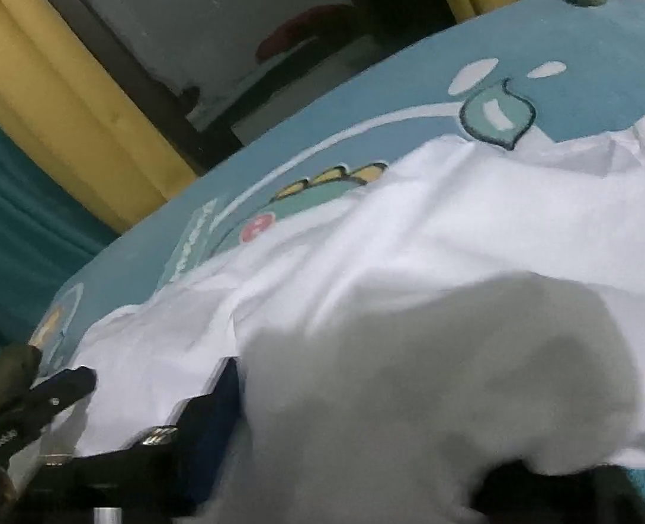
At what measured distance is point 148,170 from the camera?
1.924ft

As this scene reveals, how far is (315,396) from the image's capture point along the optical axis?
114 mm

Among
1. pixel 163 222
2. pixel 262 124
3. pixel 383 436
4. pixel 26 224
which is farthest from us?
pixel 262 124

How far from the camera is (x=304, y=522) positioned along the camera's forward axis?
0.278ft

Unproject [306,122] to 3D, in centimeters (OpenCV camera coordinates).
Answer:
(-1.7, -14.6, 36.4)

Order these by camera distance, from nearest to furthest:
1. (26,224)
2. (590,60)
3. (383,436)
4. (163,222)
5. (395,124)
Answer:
(383,436), (590,60), (395,124), (163,222), (26,224)

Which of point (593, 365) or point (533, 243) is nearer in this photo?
point (593, 365)

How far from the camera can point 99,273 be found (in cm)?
47.5

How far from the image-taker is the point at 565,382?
71 mm

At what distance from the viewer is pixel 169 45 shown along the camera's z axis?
2.342 feet

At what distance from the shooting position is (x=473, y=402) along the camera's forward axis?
8.4cm

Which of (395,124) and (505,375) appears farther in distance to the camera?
(395,124)

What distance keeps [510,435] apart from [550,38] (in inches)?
11.55

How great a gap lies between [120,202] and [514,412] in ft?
2.472

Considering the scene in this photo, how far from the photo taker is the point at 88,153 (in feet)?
1.893

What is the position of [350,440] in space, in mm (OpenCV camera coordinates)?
(8, 52, 97)

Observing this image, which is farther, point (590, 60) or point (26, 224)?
point (26, 224)

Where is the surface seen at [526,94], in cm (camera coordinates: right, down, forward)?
(11.8, -9.9, 17.4)

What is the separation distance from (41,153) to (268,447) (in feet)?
2.576

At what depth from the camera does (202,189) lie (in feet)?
1.390

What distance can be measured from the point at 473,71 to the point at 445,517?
0.280 metres

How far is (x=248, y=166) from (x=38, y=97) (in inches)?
20.17

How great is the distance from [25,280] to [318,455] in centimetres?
92.8
